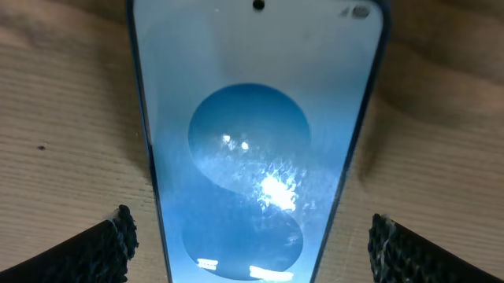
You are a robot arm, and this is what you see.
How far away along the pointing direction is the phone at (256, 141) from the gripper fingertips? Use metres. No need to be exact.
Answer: 0.01
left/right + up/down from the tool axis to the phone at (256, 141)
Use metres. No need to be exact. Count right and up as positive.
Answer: +0.00, +0.03
